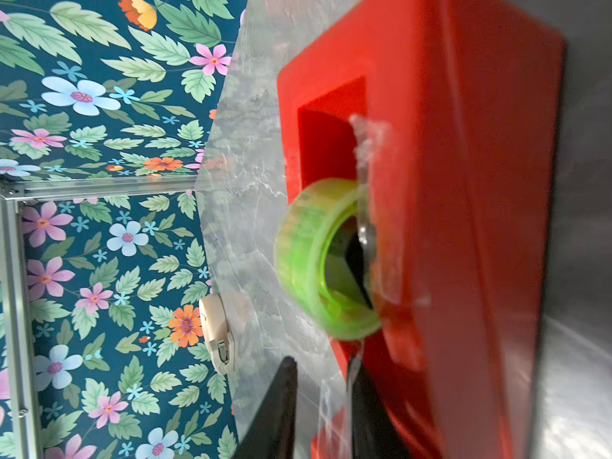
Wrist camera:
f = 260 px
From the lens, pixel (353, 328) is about 6.8 centimeters away.
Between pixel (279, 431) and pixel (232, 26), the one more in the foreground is pixel (279, 431).
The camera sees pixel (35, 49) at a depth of 32.0 centimeters.
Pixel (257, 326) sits 38.9 centimeters from the camera.
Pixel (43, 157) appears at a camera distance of 54.0 centimeters.
